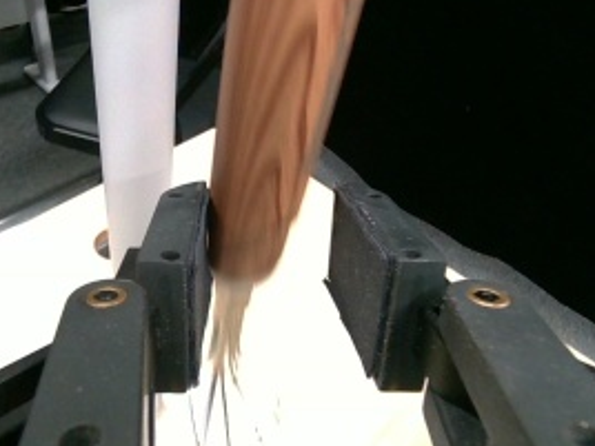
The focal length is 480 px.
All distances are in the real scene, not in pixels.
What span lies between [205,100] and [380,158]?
60.0 cm

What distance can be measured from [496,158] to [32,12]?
1.471 m

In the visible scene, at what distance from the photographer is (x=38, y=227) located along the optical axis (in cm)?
47.6

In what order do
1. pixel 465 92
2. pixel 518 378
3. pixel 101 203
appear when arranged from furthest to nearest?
1. pixel 465 92
2. pixel 101 203
3. pixel 518 378

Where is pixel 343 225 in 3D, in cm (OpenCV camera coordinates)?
(1.0, 0.1, 11.1)

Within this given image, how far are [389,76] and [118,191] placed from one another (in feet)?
4.282

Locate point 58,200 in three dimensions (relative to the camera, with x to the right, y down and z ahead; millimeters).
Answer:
(-691, -65, 1322)

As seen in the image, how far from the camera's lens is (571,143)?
114.6 centimetres

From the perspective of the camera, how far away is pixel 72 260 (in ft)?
1.498

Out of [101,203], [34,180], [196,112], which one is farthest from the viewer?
[34,180]

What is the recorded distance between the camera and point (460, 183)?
1372 millimetres

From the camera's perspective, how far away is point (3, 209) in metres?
1.254

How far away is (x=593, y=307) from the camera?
4.388 ft

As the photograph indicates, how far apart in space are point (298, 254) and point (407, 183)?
3.347 feet

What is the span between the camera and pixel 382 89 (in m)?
1.368

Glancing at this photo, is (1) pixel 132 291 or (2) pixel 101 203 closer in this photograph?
(1) pixel 132 291

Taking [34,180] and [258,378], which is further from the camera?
[34,180]

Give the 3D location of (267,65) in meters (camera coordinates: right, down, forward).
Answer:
(-0.005, -0.027, 0.083)

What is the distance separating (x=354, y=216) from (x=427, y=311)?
25 millimetres

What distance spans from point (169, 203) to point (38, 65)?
1.868 metres

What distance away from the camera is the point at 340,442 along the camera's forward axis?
39.5 cm

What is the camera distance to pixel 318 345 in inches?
17.89

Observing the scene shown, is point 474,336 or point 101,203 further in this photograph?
point 101,203
